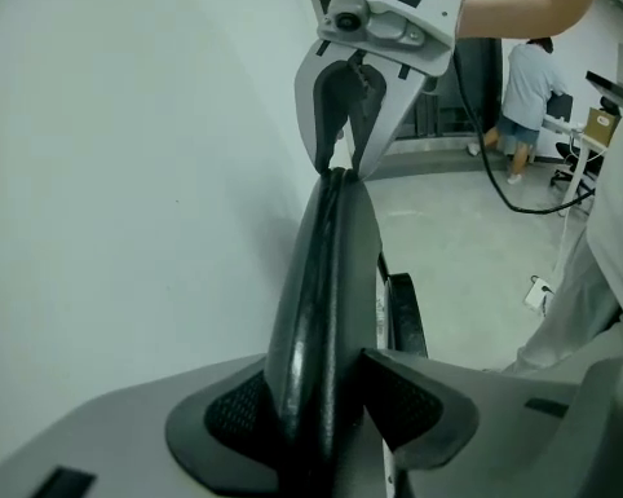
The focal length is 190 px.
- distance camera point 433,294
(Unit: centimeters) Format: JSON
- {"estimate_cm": 98.6}
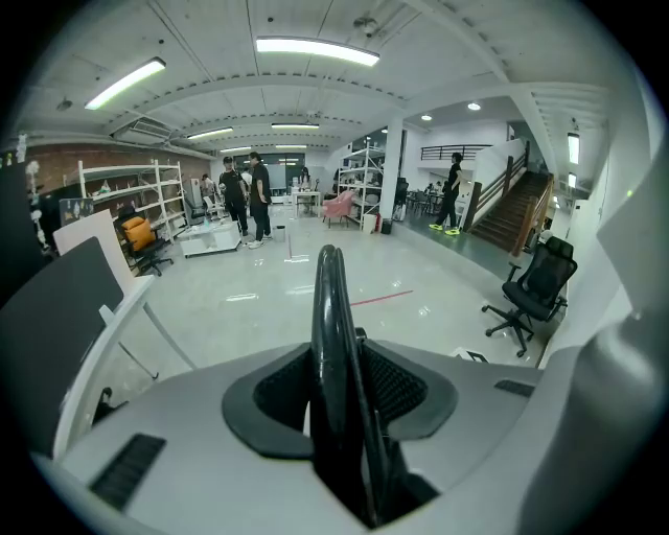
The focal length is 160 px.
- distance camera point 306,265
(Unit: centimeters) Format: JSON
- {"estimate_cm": 212.0}
